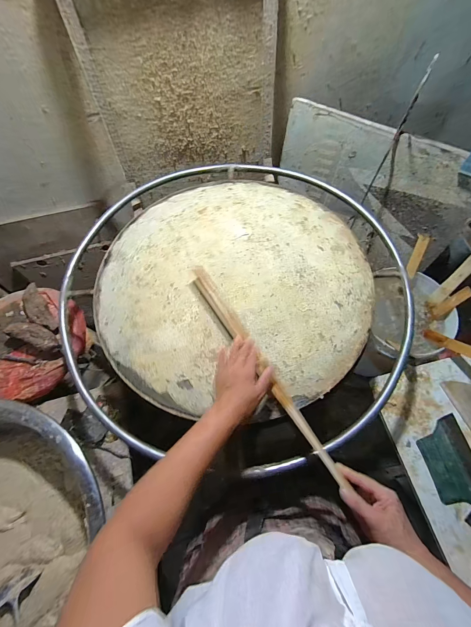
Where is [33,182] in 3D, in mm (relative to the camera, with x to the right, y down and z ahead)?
(-627, -409, 889)

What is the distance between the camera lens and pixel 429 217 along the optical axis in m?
0.875

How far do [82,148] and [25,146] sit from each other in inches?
5.77

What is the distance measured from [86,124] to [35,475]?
89.7cm

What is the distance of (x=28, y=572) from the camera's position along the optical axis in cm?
57.9

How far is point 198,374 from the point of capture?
22.99 inches

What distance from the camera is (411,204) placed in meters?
0.876

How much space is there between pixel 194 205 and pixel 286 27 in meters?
0.490

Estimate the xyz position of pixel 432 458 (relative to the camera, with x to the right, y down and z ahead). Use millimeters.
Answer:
(458, 336, 665)

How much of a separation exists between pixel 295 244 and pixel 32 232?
918 mm

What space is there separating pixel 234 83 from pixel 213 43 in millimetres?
105

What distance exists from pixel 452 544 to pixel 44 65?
4.521 feet

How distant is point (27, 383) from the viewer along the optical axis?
2.408ft

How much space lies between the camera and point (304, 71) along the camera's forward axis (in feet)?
2.658

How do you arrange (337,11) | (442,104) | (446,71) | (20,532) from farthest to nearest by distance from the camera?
1. (442,104)
2. (446,71)
3. (337,11)
4. (20,532)

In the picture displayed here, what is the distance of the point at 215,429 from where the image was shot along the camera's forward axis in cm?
43.6

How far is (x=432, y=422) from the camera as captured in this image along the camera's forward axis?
0.702 m

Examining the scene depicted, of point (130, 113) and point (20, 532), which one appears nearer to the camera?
point (20, 532)

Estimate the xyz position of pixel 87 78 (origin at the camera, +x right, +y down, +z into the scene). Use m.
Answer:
(-0.340, -0.540, 0.657)

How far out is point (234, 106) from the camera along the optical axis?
84.1 centimetres

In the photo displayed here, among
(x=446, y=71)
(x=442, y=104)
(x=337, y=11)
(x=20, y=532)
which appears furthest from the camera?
(x=442, y=104)

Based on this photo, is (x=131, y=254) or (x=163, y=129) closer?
(x=131, y=254)

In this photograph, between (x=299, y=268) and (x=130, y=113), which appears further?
(x=130, y=113)
